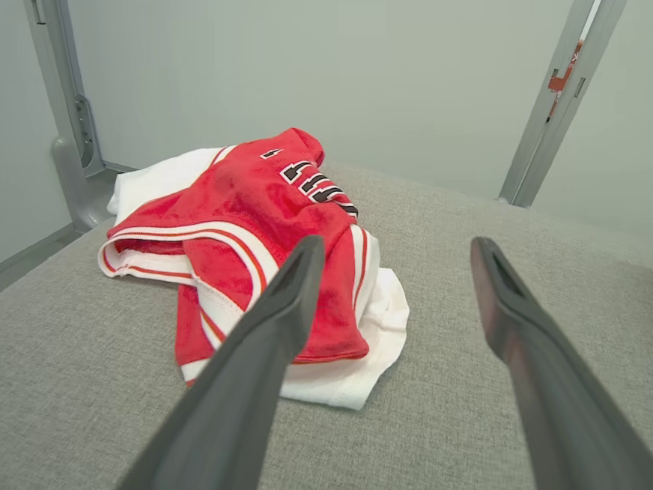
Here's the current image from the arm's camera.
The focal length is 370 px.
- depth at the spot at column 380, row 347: 222 millimetres.
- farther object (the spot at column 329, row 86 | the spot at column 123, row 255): The spot at column 329, row 86.
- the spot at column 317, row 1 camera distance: 644 millimetres.
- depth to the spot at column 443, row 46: 611 millimetres.
